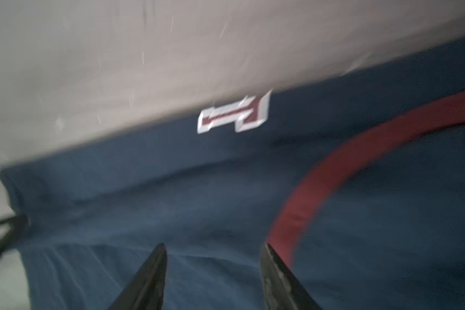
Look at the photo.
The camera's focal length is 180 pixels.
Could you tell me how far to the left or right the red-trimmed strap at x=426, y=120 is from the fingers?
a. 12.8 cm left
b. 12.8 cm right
b
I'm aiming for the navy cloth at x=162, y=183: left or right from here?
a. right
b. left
b
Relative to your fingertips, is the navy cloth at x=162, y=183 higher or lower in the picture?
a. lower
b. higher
b
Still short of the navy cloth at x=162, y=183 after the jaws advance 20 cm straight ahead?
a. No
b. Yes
a
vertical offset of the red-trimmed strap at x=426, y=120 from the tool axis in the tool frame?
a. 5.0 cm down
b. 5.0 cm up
b
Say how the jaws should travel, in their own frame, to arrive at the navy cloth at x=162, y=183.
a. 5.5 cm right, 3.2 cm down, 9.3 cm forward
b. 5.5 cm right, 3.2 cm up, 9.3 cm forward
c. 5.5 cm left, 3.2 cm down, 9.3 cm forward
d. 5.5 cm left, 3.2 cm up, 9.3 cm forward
c
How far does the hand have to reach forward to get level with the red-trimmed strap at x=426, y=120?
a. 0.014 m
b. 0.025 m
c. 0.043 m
c
